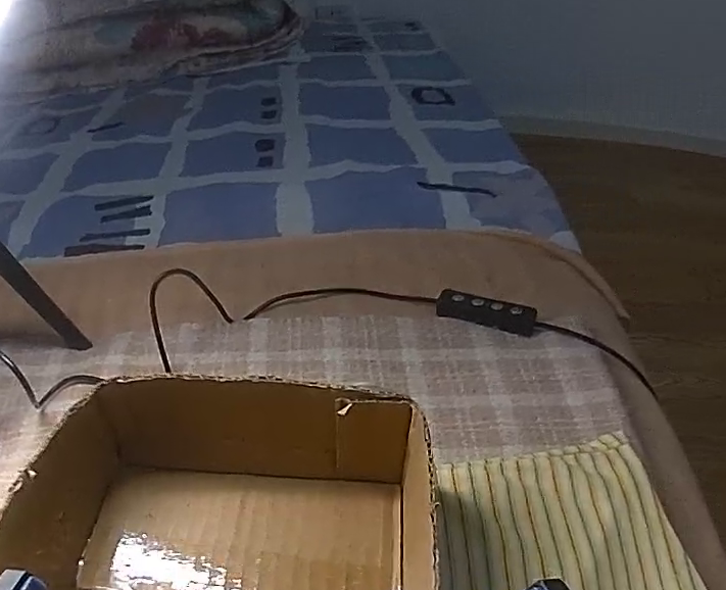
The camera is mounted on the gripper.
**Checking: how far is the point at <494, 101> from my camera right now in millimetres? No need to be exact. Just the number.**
1606

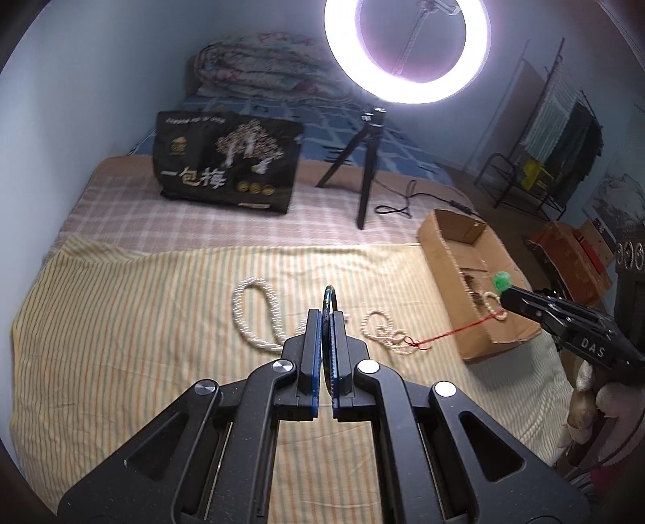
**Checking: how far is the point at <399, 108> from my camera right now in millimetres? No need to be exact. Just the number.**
1521

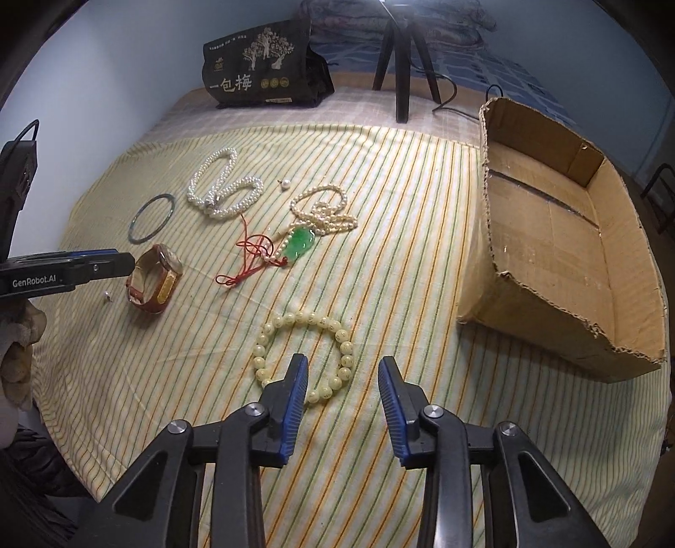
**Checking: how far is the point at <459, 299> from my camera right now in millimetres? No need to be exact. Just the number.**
153

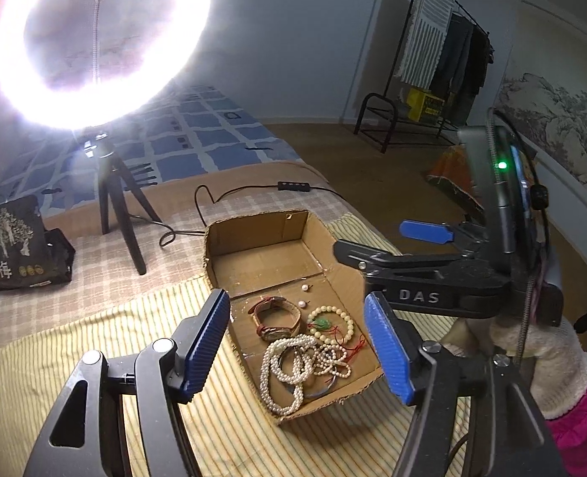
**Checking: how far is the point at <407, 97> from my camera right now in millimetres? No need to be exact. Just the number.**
1830

